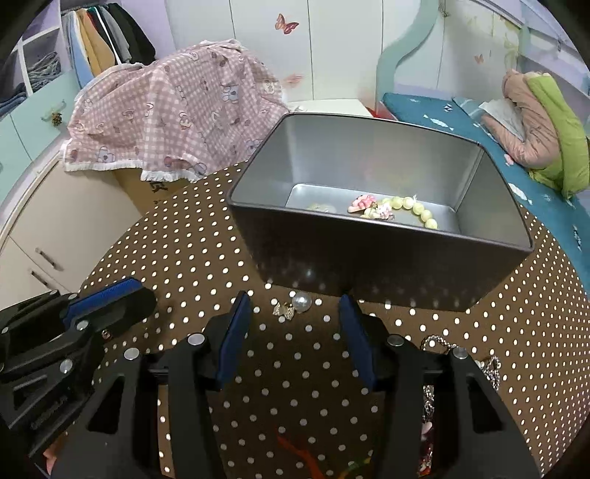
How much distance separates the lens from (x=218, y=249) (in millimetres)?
163

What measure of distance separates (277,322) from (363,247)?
0.228ft

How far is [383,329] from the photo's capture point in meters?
0.084

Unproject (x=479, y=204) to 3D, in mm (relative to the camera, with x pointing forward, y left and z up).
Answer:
(113, -123, 24)

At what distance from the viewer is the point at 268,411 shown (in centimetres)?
9.5

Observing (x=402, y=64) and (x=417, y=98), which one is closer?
(x=402, y=64)

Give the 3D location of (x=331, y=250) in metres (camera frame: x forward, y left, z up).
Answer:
(0.096, -0.016, -0.004)

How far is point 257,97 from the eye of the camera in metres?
0.866

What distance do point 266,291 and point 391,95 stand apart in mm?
1365

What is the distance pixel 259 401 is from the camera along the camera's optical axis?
3.87 inches

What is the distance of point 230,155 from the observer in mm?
825

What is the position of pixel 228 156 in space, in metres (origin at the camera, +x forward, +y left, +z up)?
(0.813, 0.255, 0.326)

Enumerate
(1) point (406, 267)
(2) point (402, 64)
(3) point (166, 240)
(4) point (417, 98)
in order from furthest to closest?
(4) point (417, 98), (2) point (402, 64), (3) point (166, 240), (1) point (406, 267)

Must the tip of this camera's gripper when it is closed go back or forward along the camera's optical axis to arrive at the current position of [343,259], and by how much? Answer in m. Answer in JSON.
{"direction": "back", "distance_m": 0.030}

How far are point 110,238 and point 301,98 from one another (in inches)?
48.27

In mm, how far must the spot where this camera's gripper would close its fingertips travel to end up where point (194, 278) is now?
76

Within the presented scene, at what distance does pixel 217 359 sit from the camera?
0.224ft

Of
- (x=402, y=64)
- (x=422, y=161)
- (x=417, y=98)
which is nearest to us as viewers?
(x=422, y=161)

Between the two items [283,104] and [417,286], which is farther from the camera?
[283,104]

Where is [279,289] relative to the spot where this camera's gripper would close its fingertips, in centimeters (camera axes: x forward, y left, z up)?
(1.0, 1.1, 0.6)

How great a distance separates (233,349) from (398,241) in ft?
0.252

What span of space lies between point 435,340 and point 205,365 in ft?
0.398

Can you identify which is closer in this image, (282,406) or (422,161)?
(282,406)

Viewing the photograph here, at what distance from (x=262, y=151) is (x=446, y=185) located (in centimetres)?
14.0

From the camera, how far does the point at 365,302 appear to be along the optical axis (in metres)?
0.128

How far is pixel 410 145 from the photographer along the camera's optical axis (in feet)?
0.435

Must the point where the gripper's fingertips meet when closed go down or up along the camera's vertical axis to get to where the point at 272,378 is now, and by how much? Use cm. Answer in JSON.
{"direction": "down", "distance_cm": 3.8}
